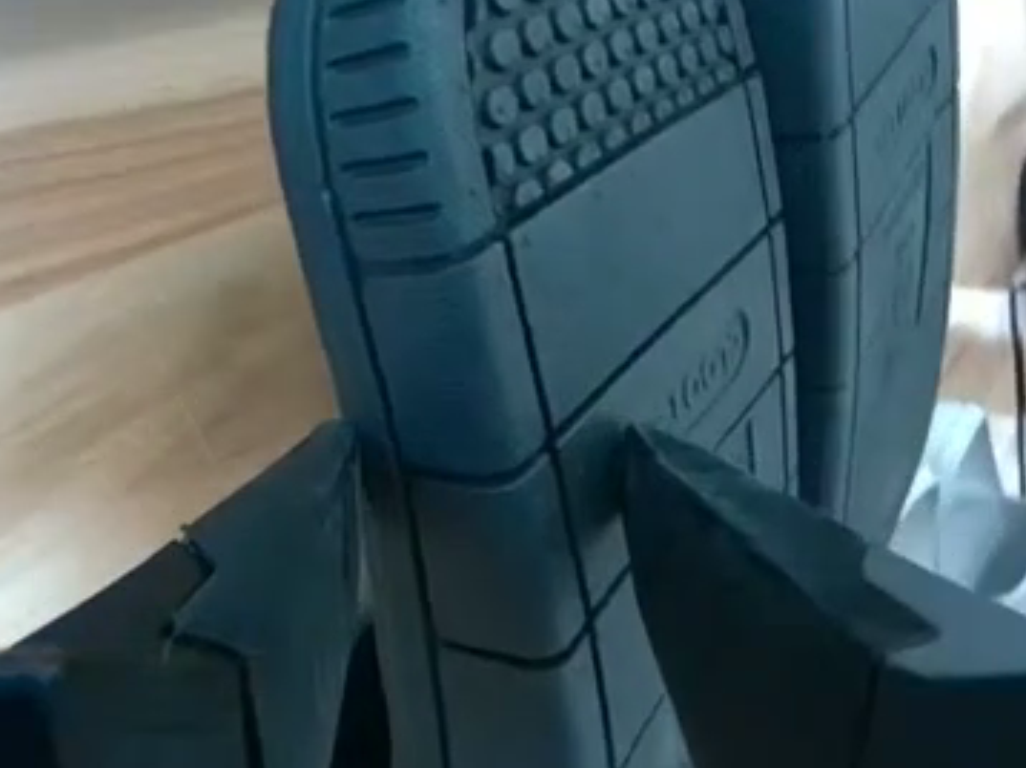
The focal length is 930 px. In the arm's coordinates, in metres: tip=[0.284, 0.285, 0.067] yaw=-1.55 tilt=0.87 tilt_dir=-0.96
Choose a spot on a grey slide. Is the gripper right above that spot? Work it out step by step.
Grey slide: pixel (525, 130)
Where the gripper would land: (495, 463)
Error right in the image ~ -0.015 m, after correcting for the viewing angle (in raw pixels, the point is right of the landing spot)
Error up in the image ~ 0.034 m
Image right, in the arm's axes = (cos(yaw), sin(yaw)) = (cos(-1.55), sin(-1.55)) = (0.021, -1.000)
Image up, in the arm's axes = (-sin(yaw), cos(yaw)) = (1.000, 0.021)
Move = error right * image right + error up * image up = -0.015 * (0.021, -1.000) + 0.034 * (1.000, 0.021) = (0.034, 0.016) m
New position = tip + move = (0.284, 0.285) + (0.034, 0.016) = (0.318, 0.301) m
Distance to move = sqrt(0.034**2 + 0.016**2) = 0.038 m
Lined up (within 0.02 m)? 0.038 >= 0.02, so no
